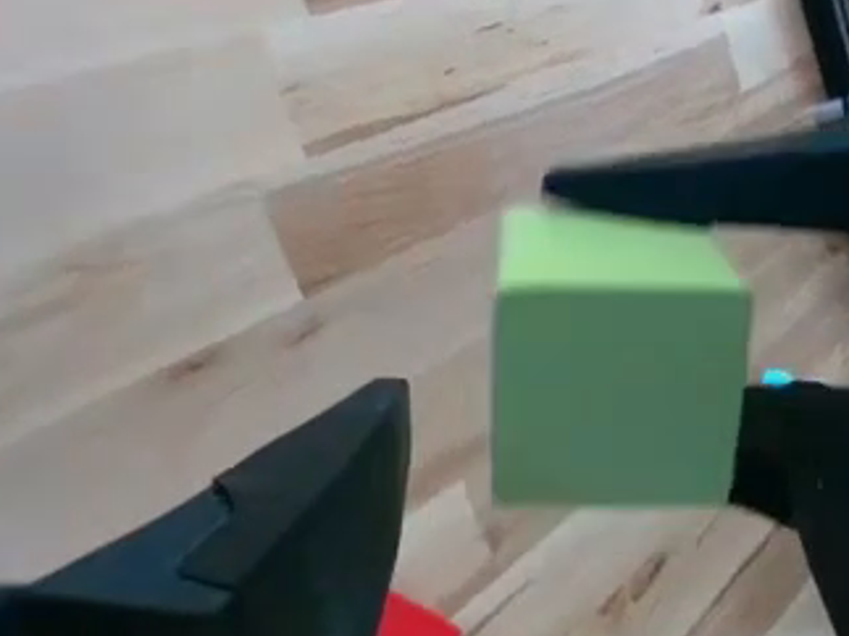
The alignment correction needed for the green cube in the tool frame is 0.0 centimeters to the right and 0.8 centimeters up.
